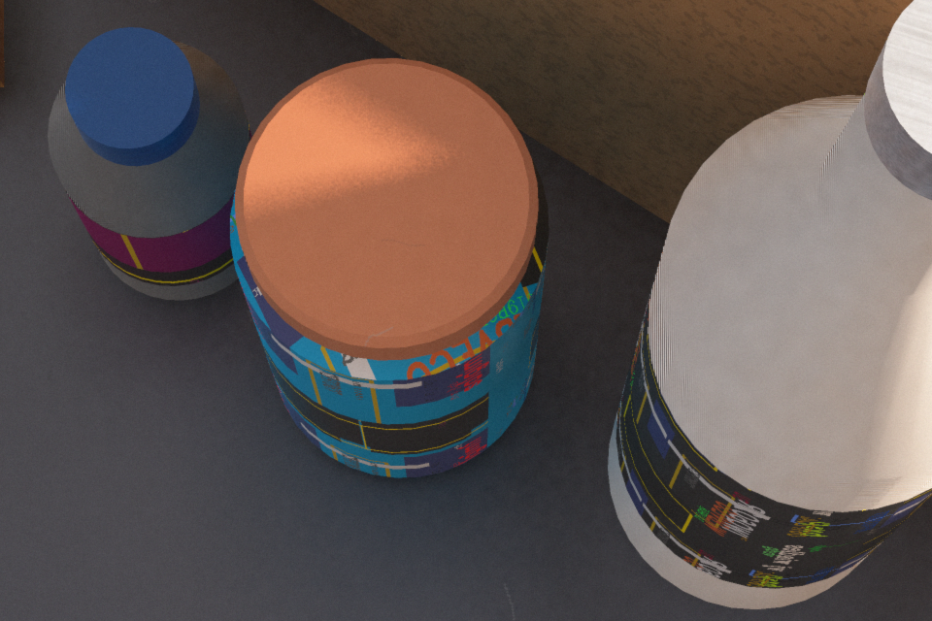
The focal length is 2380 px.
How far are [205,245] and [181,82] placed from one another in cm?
6.3

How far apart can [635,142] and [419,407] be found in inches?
4.17

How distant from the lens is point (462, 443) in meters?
0.602

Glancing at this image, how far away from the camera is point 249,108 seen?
660mm

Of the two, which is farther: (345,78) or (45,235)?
(45,235)

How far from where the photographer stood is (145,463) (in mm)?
635

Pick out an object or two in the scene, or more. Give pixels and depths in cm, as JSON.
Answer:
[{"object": "jar", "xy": [393, 263], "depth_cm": 50.2}]

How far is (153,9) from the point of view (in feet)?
2.189

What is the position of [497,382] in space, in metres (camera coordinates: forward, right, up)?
(0.562, 0.007, -0.017)

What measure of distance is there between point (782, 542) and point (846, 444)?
8.8 centimetres

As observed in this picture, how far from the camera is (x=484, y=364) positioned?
53.2cm

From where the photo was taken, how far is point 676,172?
2.003ft

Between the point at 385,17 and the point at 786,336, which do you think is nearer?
the point at 786,336

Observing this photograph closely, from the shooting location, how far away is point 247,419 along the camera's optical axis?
63.7 centimetres

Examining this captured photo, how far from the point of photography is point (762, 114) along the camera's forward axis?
540 mm

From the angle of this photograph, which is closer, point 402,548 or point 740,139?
point 740,139

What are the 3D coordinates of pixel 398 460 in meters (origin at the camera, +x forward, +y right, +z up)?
(0.604, -0.017, -0.038)

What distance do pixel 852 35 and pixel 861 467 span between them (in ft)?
0.296
